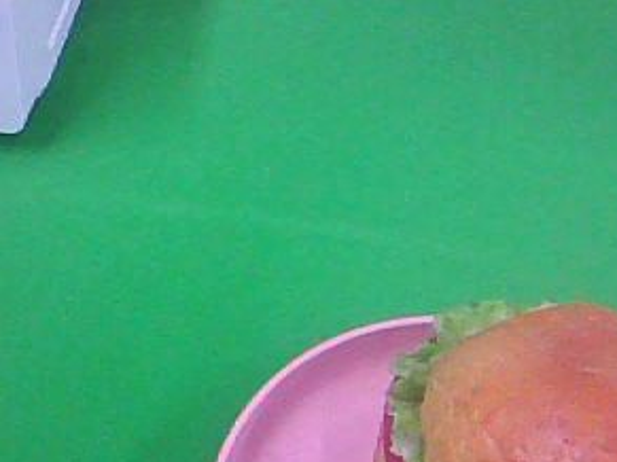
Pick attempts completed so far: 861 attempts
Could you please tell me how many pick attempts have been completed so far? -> 861 attempts
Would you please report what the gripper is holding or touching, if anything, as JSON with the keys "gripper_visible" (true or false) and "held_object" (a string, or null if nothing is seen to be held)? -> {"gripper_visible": false, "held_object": null}
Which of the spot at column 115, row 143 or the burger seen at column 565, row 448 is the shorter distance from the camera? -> The burger seen at column 565, row 448.
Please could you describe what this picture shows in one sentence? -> A burger with lettuce sits on a pink plate at the lower right of a green surface, with part of a whitish object at the upper left.
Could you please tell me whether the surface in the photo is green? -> Yes, it is green.
